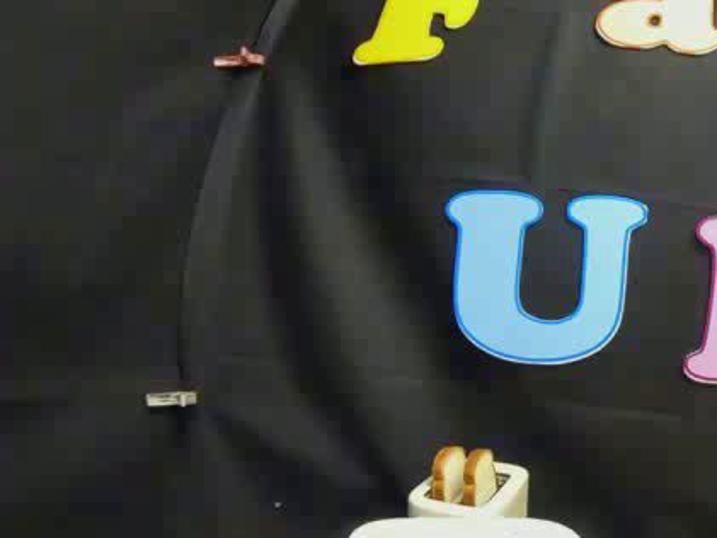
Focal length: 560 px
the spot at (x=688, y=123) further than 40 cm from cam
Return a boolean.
true

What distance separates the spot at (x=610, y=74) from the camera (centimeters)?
That's 83.4 cm.

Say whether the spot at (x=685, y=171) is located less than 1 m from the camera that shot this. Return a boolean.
true

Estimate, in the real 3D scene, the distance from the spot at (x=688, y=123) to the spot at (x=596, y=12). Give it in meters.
That's roughly 0.323 m.

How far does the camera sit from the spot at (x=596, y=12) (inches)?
About 34.1 in from the camera.

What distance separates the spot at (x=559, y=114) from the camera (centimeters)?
That's 85.6 cm.

